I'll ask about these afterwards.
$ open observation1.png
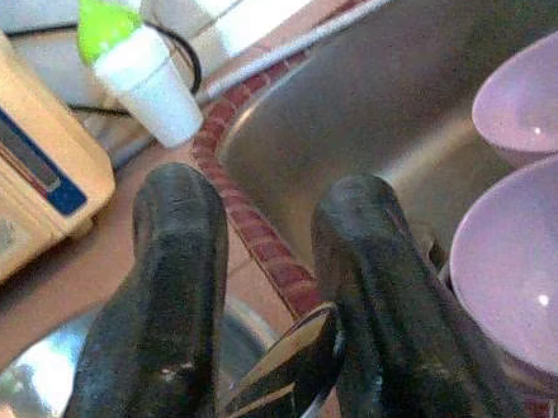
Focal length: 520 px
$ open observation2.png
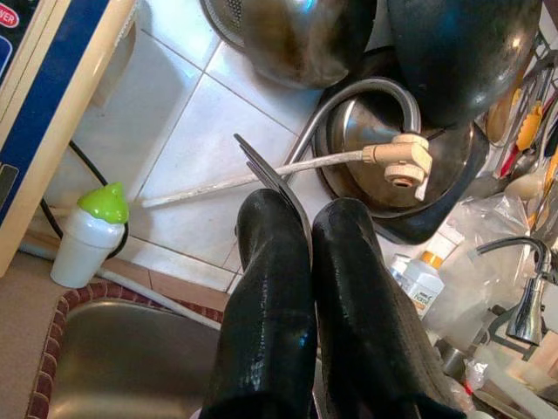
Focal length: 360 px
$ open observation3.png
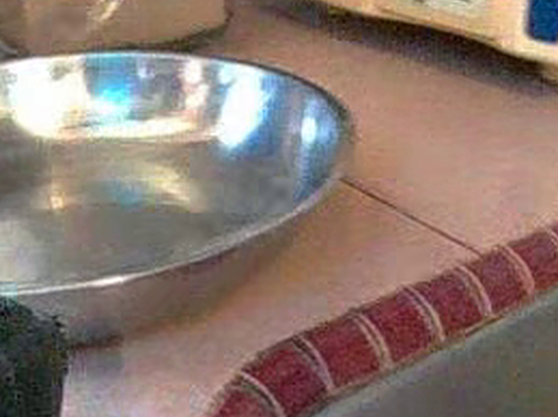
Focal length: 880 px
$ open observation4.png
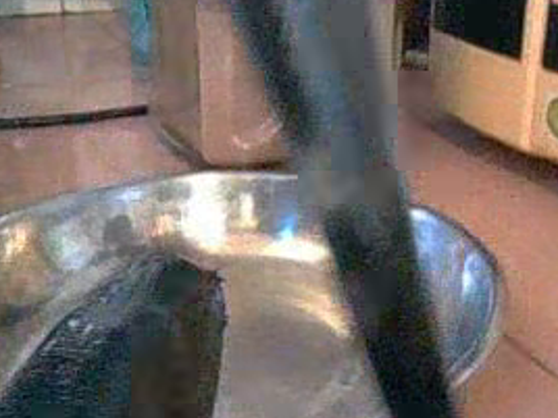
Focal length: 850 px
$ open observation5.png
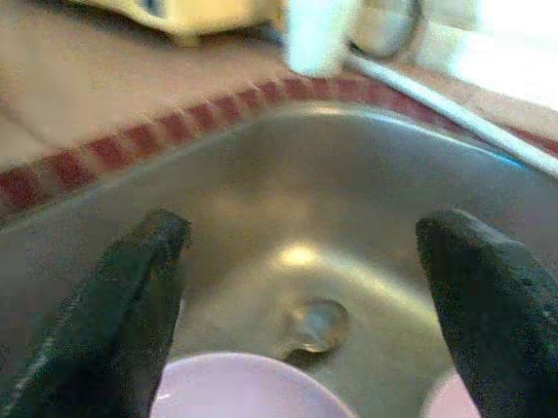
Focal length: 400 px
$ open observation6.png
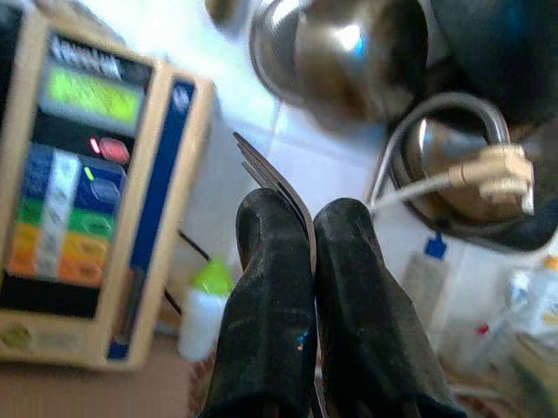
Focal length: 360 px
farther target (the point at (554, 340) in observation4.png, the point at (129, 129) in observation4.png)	point at (129, 129) in observation4.png
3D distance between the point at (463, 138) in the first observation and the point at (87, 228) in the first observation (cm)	30.5
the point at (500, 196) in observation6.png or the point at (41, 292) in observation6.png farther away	point at (500, 196) in observation6.png
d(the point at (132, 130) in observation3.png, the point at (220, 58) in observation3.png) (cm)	4.2
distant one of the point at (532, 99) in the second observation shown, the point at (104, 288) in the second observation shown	point at (532, 99) in the second observation shown
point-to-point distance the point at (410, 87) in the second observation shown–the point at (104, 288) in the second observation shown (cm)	43.6
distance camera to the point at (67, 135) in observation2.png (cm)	27.0
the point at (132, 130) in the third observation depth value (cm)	32.5
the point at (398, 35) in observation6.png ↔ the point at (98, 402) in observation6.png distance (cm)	46.9
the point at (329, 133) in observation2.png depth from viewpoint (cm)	53.0
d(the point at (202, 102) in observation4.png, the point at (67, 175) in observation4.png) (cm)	8.2
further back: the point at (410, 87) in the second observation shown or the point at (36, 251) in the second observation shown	point at (410, 87) in the second observation shown
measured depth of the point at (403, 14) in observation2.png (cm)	38.7
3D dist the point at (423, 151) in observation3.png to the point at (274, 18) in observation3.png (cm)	18.6
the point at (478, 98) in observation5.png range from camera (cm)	25.1
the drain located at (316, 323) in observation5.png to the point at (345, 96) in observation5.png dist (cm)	16.0
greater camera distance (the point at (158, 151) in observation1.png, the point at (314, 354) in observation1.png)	point at (158, 151) in observation1.png
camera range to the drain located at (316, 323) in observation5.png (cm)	28.4
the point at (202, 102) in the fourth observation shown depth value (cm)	41.5
